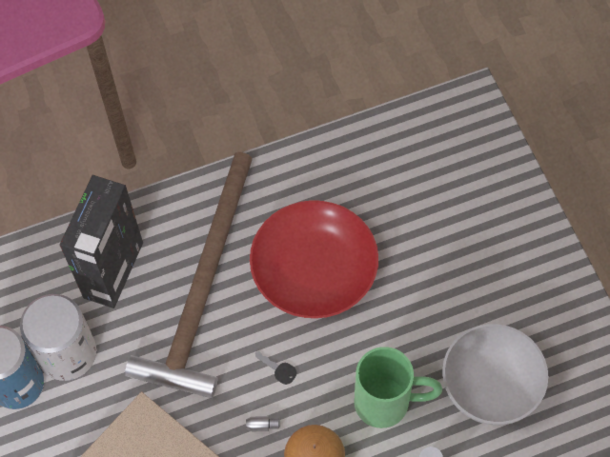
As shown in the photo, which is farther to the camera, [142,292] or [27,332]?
[142,292]

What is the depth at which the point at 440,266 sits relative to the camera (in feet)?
5.528

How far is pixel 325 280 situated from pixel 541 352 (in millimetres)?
286

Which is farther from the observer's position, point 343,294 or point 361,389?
point 343,294

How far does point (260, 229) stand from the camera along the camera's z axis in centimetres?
167.8

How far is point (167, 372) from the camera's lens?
1602 mm

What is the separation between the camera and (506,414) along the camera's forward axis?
62.52 inches

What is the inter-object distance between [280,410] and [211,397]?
8.6 cm

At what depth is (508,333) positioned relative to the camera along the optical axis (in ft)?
5.280

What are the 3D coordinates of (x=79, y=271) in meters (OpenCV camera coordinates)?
(-0.271, 0.052, 1.583)

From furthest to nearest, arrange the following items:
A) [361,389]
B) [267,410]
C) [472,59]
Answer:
1. [472,59]
2. [267,410]
3. [361,389]

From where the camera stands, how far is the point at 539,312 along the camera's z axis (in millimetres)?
1656

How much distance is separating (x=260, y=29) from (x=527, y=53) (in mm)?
520

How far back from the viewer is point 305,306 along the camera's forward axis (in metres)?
1.653

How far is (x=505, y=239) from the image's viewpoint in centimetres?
169.9

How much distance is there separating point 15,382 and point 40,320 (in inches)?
3.03

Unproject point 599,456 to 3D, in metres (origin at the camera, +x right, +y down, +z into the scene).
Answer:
(0.353, 0.273, 1.577)
